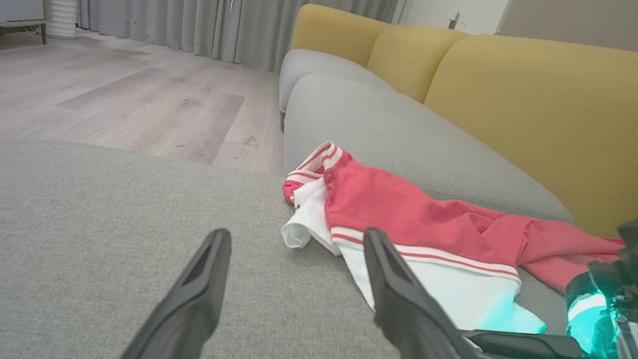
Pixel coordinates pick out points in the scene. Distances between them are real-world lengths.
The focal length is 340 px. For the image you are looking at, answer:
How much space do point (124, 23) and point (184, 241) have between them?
3701 millimetres

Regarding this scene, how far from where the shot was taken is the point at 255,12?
10.750 ft

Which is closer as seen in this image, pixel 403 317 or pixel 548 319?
pixel 403 317

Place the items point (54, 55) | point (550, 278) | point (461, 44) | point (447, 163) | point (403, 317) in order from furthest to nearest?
point (54, 55)
point (461, 44)
point (447, 163)
point (550, 278)
point (403, 317)

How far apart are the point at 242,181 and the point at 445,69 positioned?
139.9cm

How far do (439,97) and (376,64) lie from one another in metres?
1.02

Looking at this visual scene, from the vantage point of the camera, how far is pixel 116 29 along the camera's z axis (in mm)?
3160

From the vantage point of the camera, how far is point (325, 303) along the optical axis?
0.748 feet

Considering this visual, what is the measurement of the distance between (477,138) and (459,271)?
102.3cm

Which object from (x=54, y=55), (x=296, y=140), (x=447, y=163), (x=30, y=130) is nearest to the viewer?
(x=447, y=163)

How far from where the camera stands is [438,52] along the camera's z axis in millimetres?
1626

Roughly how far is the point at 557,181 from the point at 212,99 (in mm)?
1763

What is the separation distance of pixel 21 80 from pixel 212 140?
3.321ft

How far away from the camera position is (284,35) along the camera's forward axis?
3387 millimetres

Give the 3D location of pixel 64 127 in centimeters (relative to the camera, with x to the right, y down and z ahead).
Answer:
(-94.0, -19.7, 119.7)

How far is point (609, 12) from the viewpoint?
1.18 metres

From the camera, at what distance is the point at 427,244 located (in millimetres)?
279

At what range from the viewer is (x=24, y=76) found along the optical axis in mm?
1589

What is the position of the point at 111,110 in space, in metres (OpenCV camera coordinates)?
(-0.921, -0.309, 1.474)

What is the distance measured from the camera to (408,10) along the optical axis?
3024 millimetres

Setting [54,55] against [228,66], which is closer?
[54,55]

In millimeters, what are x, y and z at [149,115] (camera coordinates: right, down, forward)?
(-774, -293, 1528)

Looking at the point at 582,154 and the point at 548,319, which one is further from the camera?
the point at 582,154
